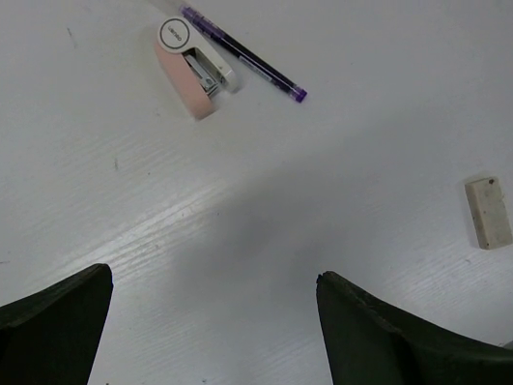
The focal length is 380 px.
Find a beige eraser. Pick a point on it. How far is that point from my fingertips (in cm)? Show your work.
Where the fingertips would meet: at (211, 277), depth ~ 14.9 cm
Beige eraser: at (485, 197), depth ~ 29.0 cm
Forward = object depth - fingertip depth = 29.0 - 14.9 = 14.1 cm
Right of the fingertips ~ 20.6 cm
Down from the fingertips ~ -4.5 cm
Straight-line distance = sqrt(forward**2 + right**2 + down**2) = sqrt(14.1**2 + 20.6**2 + (-4.5)**2) = 25.4 cm
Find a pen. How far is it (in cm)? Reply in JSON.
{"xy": [200, 22], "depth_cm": 28.4}
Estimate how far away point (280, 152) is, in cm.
29.4
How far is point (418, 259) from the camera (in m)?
0.301
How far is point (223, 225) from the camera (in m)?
0.296
